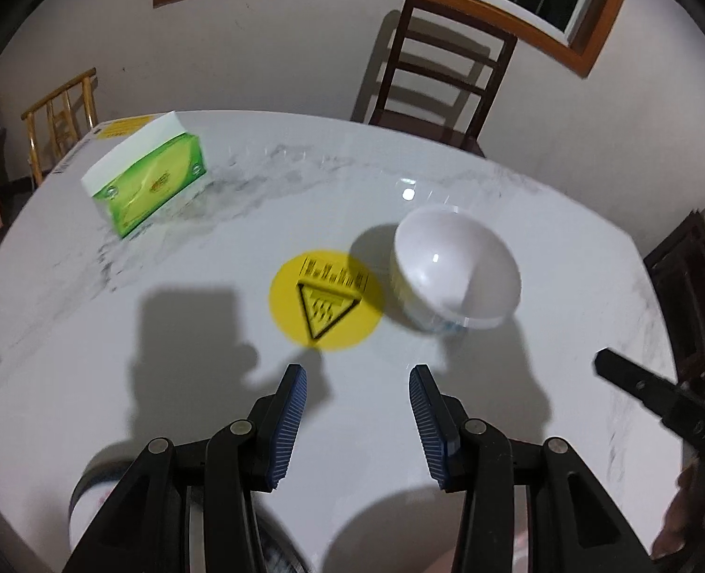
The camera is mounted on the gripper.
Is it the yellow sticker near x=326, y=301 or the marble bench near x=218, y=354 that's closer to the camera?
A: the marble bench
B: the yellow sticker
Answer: A
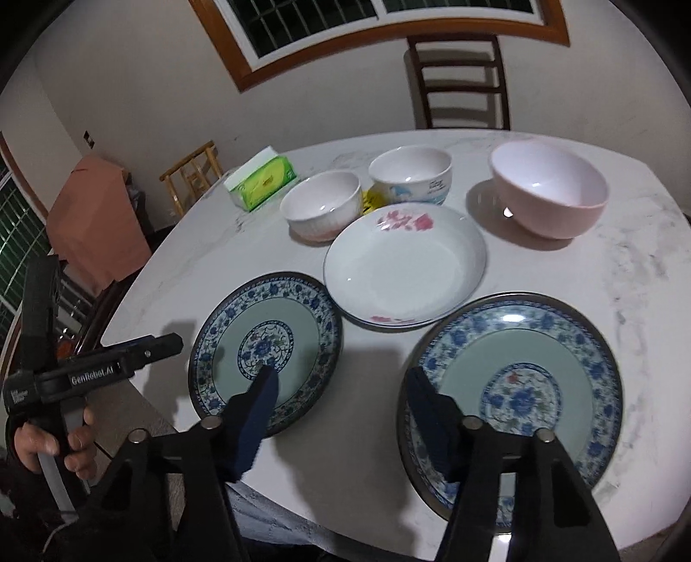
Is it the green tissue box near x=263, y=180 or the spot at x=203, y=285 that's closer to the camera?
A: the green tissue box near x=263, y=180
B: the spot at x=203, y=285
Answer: B
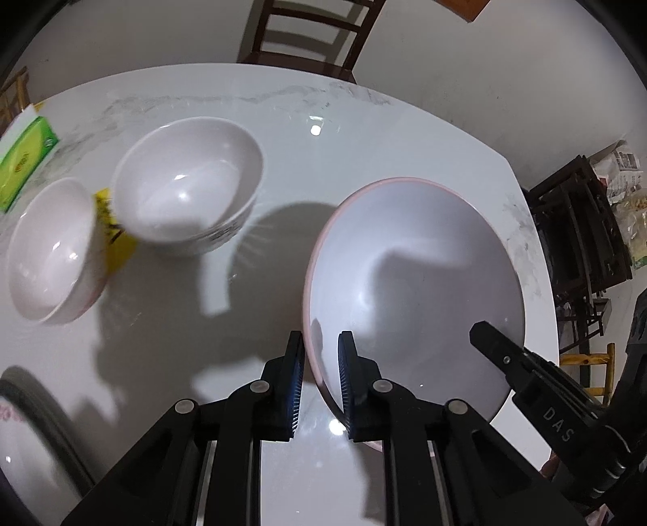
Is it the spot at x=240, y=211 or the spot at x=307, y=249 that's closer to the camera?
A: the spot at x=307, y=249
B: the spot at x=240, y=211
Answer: B
